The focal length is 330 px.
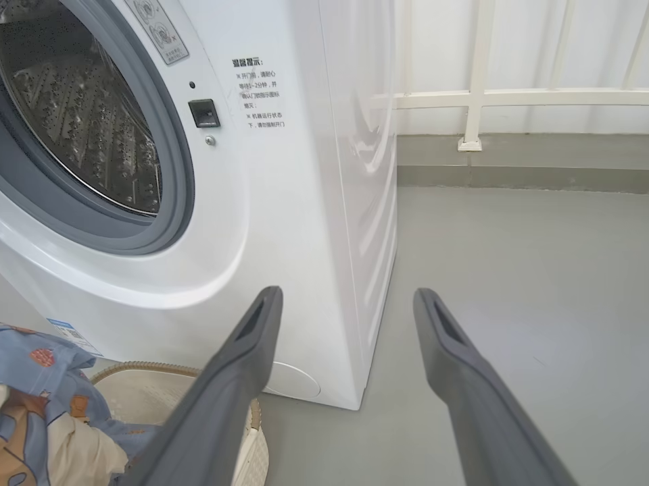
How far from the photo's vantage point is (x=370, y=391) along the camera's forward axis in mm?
525

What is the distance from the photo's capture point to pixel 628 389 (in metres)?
0.453

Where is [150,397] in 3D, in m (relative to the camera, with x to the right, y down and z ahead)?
(-0.259, 0.232, 0.498)

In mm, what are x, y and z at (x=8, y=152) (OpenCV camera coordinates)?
(-386, -111, 402)

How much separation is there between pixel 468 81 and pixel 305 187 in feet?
2.810

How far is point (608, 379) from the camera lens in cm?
47.2

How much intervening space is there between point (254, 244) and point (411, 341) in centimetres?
38.8

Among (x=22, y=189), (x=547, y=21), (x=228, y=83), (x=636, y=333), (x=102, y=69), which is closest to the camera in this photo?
(x=228, y=83)

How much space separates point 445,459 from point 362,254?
30.1 cm

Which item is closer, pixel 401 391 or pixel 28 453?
pixel 28 453

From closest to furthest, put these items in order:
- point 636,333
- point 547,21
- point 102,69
1. point 102,69
2. point 636,333
3. point 547,21

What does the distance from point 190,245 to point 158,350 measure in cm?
25.6

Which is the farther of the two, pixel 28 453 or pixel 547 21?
pixel 547 21

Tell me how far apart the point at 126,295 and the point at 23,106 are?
275 millimetres

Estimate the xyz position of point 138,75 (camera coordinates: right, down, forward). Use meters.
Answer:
(-0.142, -0.128, 0.254)

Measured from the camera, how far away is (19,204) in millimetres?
409

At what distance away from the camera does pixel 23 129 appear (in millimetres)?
427

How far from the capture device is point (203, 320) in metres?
0.427

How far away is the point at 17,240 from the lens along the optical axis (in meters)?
0.452

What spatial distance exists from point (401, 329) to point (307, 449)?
25.3 centimetres

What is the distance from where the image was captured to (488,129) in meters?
1.040

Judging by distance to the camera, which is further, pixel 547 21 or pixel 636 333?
pixel 547 21

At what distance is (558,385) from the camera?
18.84 inches
